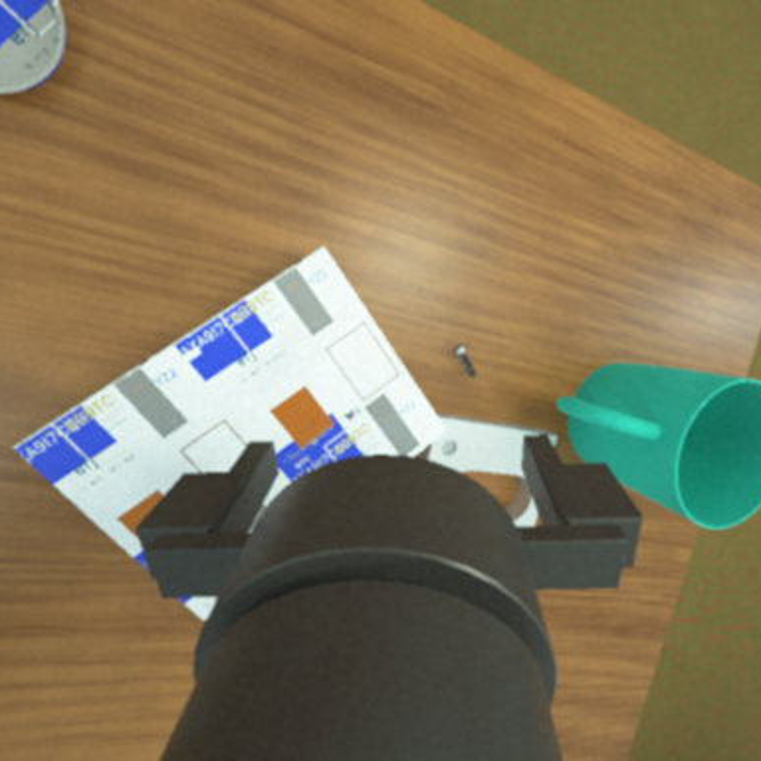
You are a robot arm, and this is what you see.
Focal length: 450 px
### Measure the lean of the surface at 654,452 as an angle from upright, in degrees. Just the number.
0

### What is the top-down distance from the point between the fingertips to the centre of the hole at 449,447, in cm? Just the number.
7.4

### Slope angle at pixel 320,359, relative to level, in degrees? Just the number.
0

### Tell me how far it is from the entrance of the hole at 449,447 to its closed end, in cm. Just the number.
0.5

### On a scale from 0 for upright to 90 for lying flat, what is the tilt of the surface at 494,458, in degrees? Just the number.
90

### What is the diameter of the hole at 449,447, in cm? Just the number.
1.0

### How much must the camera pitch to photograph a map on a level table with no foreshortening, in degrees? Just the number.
17

